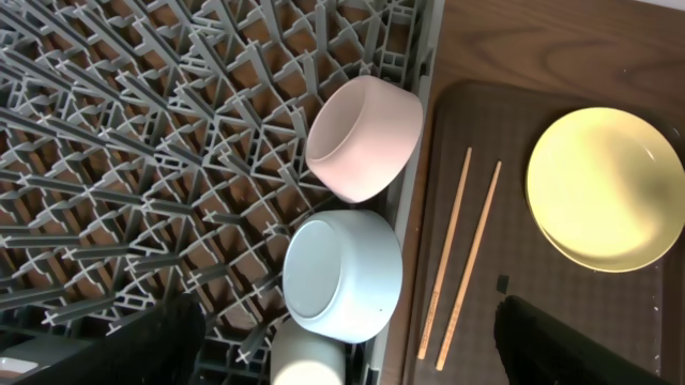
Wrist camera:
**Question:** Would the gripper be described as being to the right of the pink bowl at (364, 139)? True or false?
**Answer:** false

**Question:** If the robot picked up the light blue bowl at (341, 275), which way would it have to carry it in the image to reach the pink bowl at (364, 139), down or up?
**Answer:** up

